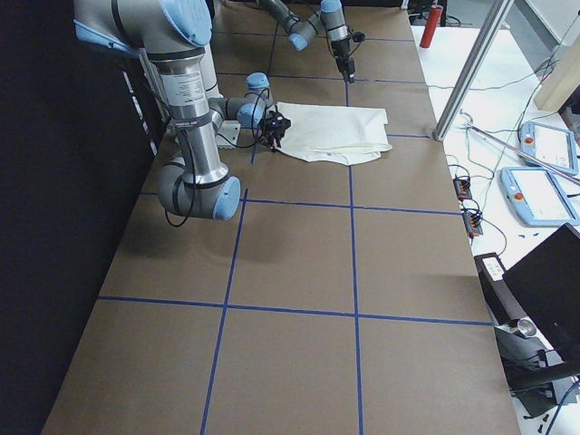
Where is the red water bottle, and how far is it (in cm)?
(431, 24), 194.6 cm
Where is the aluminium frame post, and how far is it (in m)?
(497, 15), 1.017 m
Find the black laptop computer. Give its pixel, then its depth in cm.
(545, 284), 87.4 cm
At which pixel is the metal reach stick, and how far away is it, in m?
(515, 148), 1.532 m
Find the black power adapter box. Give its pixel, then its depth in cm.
(504, 306), 106.5 cm
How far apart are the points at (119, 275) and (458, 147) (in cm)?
150.9
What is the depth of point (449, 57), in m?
1.99
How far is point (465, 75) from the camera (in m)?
1.19
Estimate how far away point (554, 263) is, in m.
0.83
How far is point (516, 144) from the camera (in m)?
1.57
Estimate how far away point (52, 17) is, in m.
0.81
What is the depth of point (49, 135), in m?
0.84
